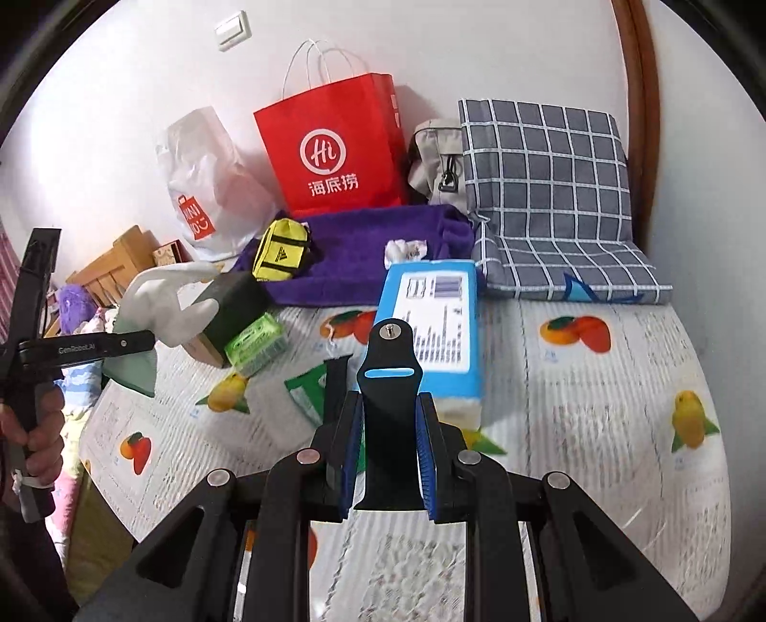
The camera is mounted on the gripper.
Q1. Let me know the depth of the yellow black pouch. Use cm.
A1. 43.6

